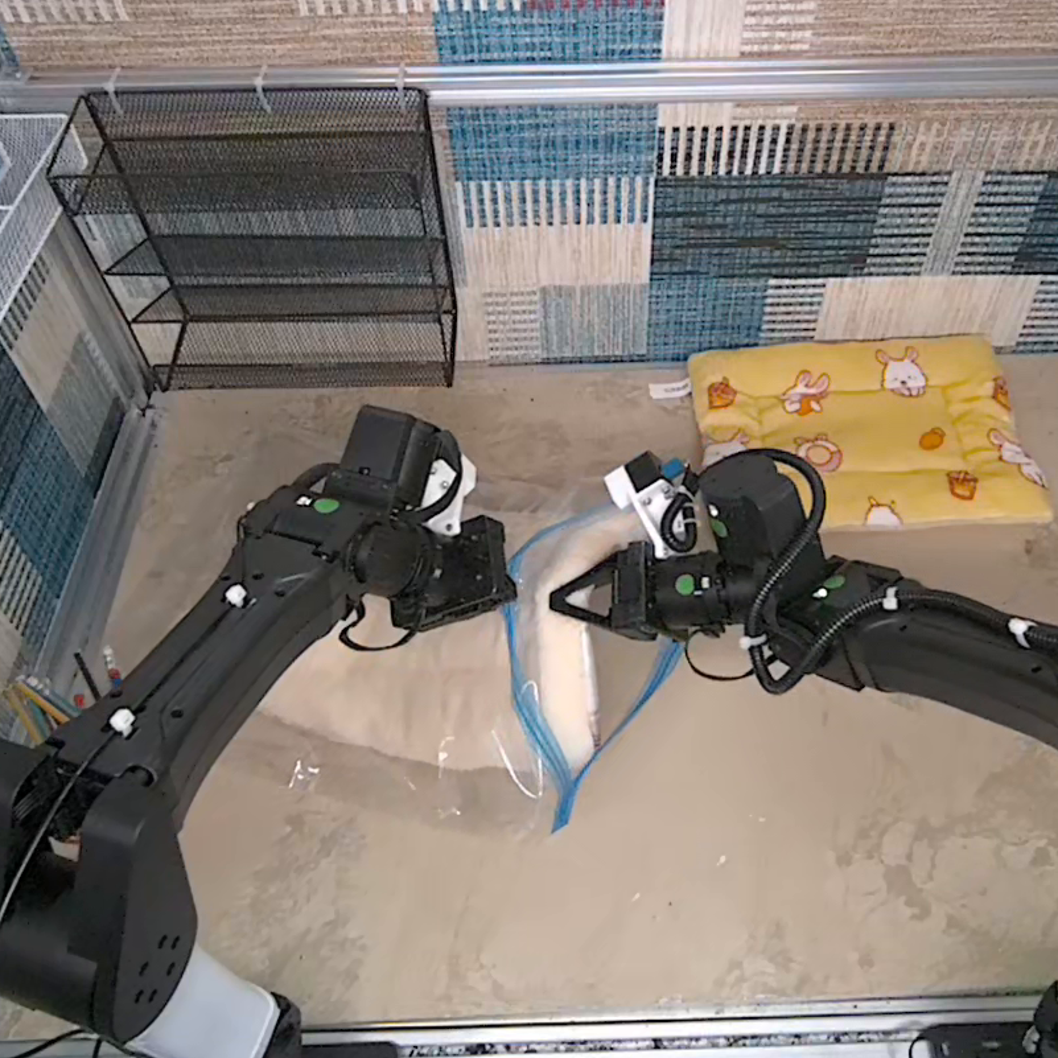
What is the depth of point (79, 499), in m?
1.136
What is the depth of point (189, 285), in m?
1.157
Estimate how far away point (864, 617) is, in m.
0.642
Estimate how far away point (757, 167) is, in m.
1.062
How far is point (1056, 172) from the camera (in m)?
1.069
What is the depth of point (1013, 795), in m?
0.896
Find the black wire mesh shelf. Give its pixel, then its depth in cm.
(252, 239), 110.8 cm
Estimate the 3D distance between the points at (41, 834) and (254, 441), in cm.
73.3
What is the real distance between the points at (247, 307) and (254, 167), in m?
0.191
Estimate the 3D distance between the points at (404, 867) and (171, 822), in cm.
46.0
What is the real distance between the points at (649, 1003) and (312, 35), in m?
0.889
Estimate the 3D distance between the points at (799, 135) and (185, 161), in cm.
63.5
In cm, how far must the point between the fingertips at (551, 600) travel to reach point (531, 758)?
12.7
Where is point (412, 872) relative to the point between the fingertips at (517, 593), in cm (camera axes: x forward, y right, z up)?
0.6, -9.0, -23.9
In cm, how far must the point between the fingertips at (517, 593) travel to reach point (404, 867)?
25.6
